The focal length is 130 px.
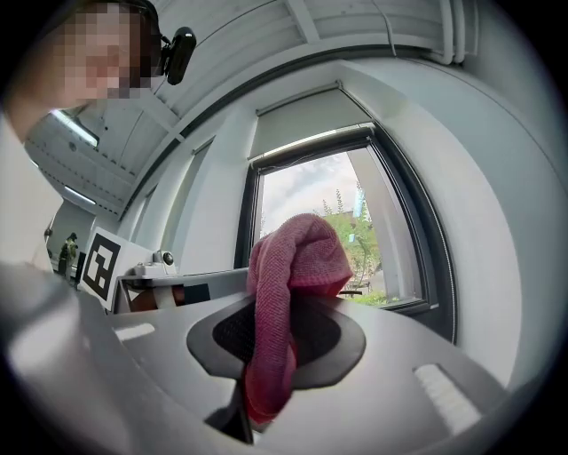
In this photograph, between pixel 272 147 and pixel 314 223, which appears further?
pixel 272 147

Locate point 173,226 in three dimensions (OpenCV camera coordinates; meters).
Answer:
(-0.883, 0.004, 0.905)

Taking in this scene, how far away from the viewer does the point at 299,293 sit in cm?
8.0

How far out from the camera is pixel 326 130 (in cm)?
59.0

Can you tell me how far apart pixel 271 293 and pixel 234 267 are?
20.26 inches

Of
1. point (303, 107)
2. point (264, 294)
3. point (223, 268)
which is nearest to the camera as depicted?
point (264, 294)

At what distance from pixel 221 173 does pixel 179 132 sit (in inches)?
55.37

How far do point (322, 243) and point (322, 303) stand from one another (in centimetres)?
3.6

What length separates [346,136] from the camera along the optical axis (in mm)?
571

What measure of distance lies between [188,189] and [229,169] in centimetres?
69.2

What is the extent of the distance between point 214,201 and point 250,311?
50.9 centimetres

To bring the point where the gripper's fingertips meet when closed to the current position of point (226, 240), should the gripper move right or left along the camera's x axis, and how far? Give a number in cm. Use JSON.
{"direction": "left", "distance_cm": 22.3}

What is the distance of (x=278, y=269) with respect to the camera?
0.072 metres

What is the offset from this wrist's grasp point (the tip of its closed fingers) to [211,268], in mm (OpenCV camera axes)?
(-243, 98, 318)

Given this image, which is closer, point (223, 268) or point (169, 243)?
point (223, 268)

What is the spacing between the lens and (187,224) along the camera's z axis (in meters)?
0.380

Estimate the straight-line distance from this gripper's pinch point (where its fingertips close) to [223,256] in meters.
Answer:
0.445

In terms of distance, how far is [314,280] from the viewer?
0.246 feet

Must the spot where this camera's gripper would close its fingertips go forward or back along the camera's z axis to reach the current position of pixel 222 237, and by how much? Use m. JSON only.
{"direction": "forward", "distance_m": 0.394}

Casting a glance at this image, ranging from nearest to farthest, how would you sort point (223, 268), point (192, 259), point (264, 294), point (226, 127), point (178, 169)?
point (264, 294)
point (192, 259)
point (223, 268)
point (226, 127)
point (178, 169)

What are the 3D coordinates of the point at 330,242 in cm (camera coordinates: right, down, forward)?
(3.0, 1.0, 8.2)

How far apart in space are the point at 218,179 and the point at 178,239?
0.295 m

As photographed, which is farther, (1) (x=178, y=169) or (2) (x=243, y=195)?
(1) (x=178, y=169)

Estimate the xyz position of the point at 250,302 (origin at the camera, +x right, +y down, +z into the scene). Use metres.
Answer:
(-0.020, 0.046, 0.073)

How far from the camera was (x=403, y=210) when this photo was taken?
404 millimetres

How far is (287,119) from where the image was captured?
2.569 feet

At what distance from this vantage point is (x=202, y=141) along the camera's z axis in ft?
3.985
